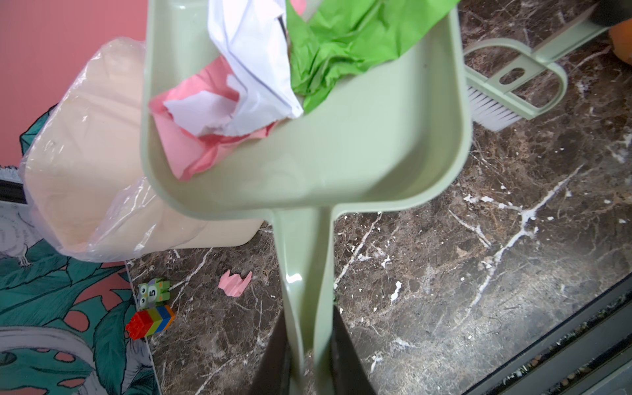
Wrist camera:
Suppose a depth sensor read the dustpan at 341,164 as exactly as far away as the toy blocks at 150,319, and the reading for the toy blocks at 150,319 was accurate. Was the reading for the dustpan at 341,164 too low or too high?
too high
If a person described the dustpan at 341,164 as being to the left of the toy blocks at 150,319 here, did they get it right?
no
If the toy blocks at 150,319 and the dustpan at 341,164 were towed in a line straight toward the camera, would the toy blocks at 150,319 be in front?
no
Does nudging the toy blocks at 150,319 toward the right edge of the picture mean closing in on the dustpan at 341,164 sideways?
yes
